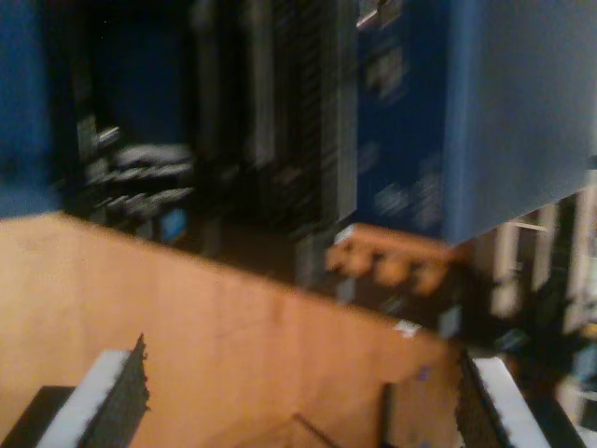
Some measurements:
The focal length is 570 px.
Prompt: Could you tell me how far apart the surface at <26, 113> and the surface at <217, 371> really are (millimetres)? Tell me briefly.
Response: The Euclidean distance from the surface at <26, 113> to the surface at <217, 371> measures 305 millimetres.

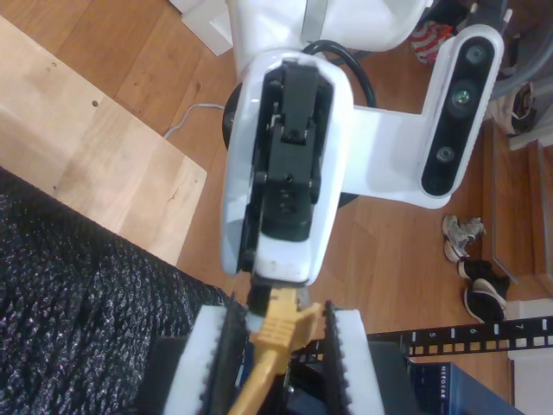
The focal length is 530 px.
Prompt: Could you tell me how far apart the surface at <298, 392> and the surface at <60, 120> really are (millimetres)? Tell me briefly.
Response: The Euclidean distance from the surface at <298, 392> to the surface at <60, 120> measures 468 millimetres.

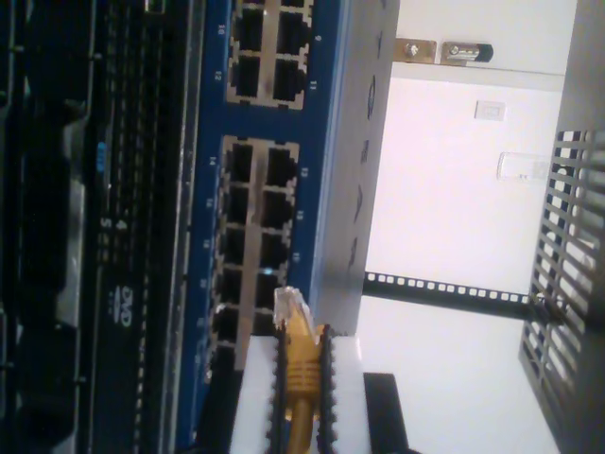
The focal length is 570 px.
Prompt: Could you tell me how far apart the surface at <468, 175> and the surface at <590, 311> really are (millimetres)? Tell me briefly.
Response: The Euclidean distance from the surface at <468, 175> to the surface at <590, 311> measures 2851 millimetres.

